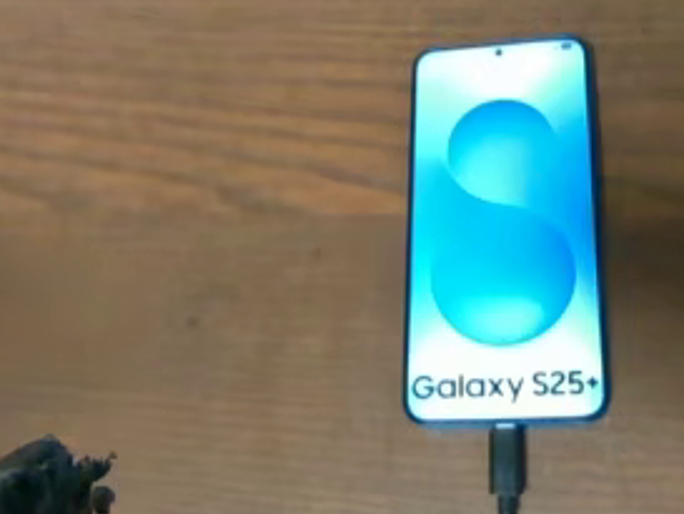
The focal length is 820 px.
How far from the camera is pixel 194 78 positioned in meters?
0.384

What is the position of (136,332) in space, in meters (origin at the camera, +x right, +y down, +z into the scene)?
(-0.081, 0.030, 0.350)

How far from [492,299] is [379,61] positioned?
0.408 ft

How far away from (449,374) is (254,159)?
13.0 cm

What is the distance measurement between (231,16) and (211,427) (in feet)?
0.619

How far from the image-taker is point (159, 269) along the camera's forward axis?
1.169 feet

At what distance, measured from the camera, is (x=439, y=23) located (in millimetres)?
356

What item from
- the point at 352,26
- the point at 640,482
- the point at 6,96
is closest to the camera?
the point at 640,482

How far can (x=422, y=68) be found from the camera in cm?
34.2

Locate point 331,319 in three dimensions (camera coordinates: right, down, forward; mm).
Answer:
(-2, 24, 327)

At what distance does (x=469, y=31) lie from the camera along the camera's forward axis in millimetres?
350

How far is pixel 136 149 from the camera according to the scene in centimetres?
38.0

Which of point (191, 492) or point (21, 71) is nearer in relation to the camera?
point (191, 492)

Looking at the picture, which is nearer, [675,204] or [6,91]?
[675,204]

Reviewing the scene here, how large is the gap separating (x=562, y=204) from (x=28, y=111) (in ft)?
0.834

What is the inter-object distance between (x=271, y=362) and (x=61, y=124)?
159mm

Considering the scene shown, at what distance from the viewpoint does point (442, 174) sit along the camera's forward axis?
322mm

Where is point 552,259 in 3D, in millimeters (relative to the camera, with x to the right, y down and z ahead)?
(80, 1, 298)

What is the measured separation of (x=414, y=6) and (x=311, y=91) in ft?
0.199

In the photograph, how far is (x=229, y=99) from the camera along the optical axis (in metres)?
0.374

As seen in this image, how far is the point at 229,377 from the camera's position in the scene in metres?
0.331

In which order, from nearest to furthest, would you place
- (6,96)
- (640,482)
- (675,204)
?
(640,482), (675,204), (6,96)

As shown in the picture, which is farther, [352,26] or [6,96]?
[6,96]
